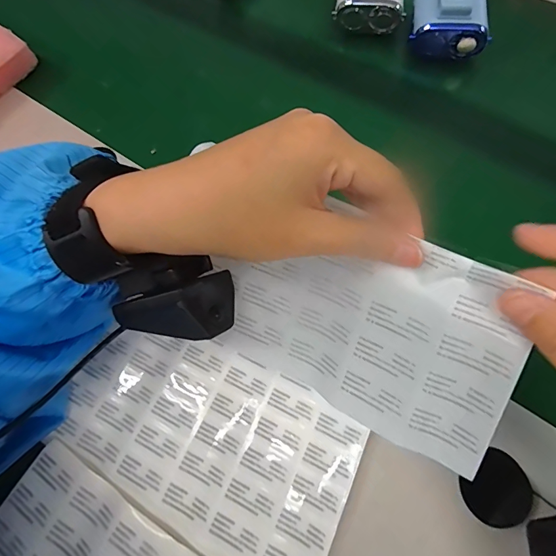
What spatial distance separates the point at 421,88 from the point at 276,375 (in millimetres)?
324

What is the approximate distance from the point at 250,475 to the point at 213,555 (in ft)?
0.135

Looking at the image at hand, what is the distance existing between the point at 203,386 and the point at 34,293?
0.404ft

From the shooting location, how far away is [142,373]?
11.24 inches

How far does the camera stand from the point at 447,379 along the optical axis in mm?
174

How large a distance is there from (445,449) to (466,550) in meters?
0.095

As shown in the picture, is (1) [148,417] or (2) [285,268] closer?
(2) [285,268]

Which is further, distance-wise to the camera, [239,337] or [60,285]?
[239,337]

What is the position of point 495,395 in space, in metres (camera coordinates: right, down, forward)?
(0.088, 0.046, 0.166)

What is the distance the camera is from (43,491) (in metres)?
0.260

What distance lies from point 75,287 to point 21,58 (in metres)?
0.332

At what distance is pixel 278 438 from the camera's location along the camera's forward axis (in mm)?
261

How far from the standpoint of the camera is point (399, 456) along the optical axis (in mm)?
254

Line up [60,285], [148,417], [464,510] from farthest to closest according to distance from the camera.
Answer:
[148,417] > [464,510] > [60,285]

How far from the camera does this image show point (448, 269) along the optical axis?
16.0 centimetres

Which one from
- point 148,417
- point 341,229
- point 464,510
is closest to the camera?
point 341,229

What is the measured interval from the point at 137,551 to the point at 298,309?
6.30 inches

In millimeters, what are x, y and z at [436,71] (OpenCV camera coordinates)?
(164, -214, 375)

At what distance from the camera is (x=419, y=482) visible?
24.9 cm

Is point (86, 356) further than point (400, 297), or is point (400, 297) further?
point (86, 356)

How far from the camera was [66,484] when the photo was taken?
0.259m

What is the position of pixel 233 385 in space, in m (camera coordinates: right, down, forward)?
(-0.028, 0.067, 0.274)

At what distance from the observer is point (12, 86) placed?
0.394m
